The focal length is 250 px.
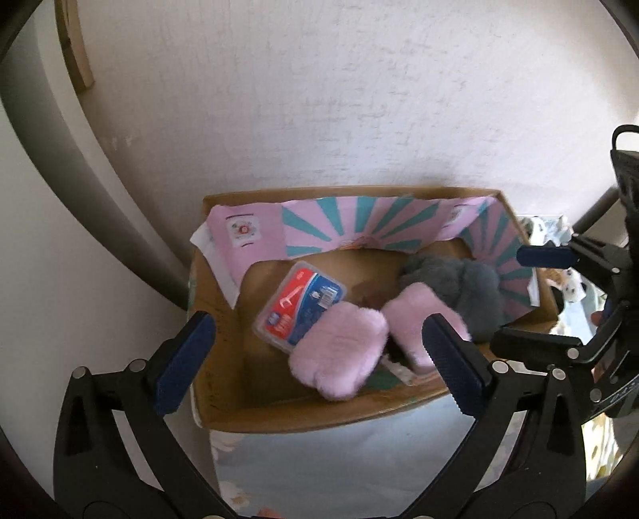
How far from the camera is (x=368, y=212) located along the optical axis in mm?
235

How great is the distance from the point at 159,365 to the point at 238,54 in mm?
166

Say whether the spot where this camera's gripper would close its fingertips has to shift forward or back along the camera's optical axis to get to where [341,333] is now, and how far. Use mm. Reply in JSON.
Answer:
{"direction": "forward", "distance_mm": 57}

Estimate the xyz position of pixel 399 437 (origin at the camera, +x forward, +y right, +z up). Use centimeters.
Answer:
(20.1, 8.6, -19.3)

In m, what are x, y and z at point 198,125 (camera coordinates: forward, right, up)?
(0.145, -0.087, 0.095)

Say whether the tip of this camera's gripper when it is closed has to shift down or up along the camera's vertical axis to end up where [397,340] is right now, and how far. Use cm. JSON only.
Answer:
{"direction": "down", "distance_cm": 3.8}

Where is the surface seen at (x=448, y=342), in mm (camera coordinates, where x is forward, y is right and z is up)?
(83, 51, -34)

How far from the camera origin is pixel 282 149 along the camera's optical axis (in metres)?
0.178

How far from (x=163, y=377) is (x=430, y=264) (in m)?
0.246

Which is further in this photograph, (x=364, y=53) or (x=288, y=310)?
(x=288, y=310)

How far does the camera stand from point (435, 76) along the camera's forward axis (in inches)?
4.98

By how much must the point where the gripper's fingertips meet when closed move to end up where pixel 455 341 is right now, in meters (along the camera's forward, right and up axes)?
(-0.050, 0.053, 0.002)

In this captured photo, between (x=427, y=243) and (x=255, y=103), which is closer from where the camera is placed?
(x=255, y=103)

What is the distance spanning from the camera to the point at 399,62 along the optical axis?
119 mm

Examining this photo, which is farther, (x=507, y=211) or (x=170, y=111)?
(x=507, y=211)

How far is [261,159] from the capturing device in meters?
0.182

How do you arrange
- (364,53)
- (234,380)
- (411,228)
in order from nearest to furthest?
1. (364,53)
2. (234,380)
3. (411,228)

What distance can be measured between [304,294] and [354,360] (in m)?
0.077

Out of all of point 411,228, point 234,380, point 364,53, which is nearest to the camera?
point 364,53

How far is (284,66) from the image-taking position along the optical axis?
0.120m

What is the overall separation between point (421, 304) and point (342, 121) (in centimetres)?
16.6

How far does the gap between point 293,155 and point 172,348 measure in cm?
16.2

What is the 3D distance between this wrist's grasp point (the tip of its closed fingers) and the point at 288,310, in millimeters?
91

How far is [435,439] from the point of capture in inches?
7.75

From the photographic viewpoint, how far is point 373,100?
0.147 m

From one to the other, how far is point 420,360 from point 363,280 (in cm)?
11.9

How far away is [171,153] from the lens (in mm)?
159
